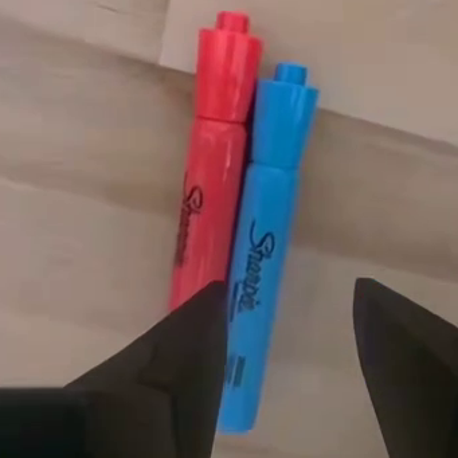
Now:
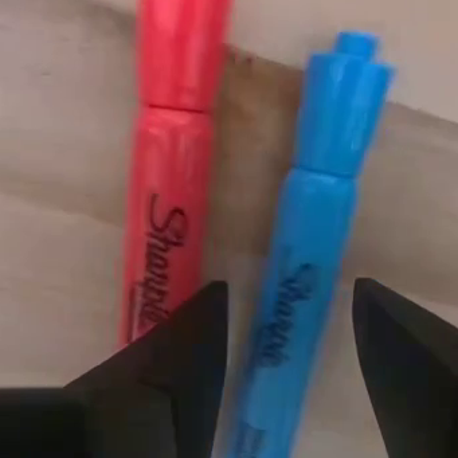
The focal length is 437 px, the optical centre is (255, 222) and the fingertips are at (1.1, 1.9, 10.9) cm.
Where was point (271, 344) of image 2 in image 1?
[246, 293]
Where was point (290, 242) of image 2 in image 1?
[254, 217]
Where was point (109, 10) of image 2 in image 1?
[135, 59]
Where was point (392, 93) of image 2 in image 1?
[326, 107]
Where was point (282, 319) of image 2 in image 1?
[252, 274]
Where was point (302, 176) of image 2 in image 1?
[258, 169]
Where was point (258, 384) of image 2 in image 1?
[239, 325]
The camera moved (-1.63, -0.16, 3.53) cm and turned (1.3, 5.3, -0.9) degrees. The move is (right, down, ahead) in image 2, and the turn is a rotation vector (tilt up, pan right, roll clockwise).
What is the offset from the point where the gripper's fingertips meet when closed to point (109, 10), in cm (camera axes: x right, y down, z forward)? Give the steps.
Same point in image 1: (135, 59)
Lens distortion: small
With the camera's turn undone = (135, 59) rotated by (-1.3, -5.3, 0.9) degrees = (94, 63)
Disparity in y = 63 - 10 = 53 px
Pixels from centre = 63 - 222 = -159 px
Depth = (focal length * move down - pixels from centre * move ahead) / disparity = (437 * (-0.16) - (-159) * 3.53) / 53 = (-69.92 - (-561.27)) / 53 = 491.35 / 53 = 9.3 cm
Right of the camera = (x - centre x) * depth / focal length = (109 - 255) * 9.3 / 437 = -3.1 cm
Down from the camera = (y - centre y) * depth / focal length = (10 - 222) * 9.3 / 437 = -4.5 cm
Offset = (right, down, depth) - fingertips = (-3.1, -4.5, 9.3) - (1.1, 1.9, 10.9) = (-4.2, -6.4, -1.6) cm
Between the fingers? no
